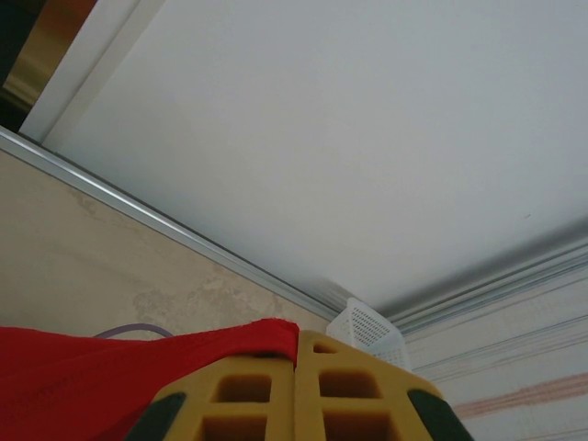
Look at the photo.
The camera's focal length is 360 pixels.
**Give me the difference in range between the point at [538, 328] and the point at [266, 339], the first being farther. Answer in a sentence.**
The front-to-back separation from the point at [266, 339] back to the point at [538, 328] is 71.7cm.

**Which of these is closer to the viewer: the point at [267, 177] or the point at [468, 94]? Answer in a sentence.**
In this photo, of the point at [267, 177] and the point at [468, 94], the one closer to the camera is the point at [468, 94].

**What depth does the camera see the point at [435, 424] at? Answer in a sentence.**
Looking through the camera, the point at [435, 424] is about 5.4cm away.

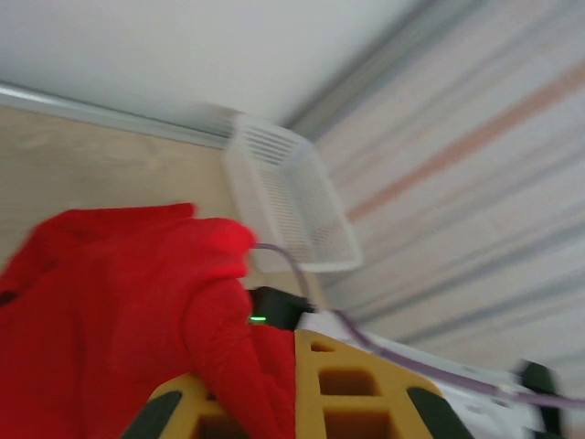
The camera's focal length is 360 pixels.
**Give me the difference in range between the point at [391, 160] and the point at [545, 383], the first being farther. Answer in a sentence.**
The front-to-back separation from the point at [545, 383] back to the point at [391, 160] is 51.3cm.

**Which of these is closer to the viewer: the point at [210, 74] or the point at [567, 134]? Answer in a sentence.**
In this photo, of the point at [210, 74] and the point at [567, 134], the one closer to the camera is the point at [567, 134].

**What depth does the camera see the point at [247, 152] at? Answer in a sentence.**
Looking through the camera, the point at [247, 152] is about 68.3cm away.

